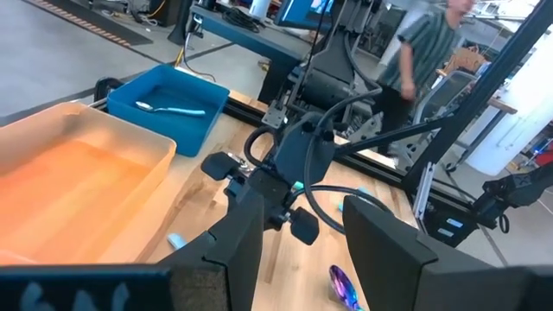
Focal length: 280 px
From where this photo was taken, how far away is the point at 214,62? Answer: 364.4cm
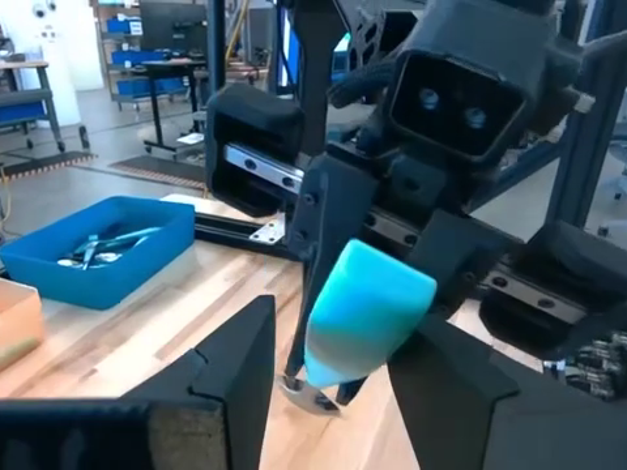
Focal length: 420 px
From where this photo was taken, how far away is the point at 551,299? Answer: 17.4cm
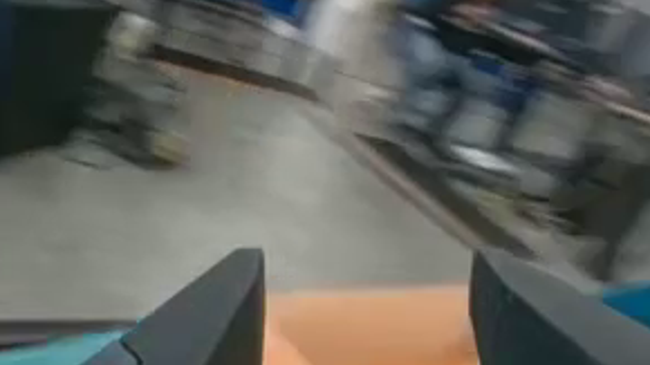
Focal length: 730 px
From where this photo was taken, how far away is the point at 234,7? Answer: 394.5cm
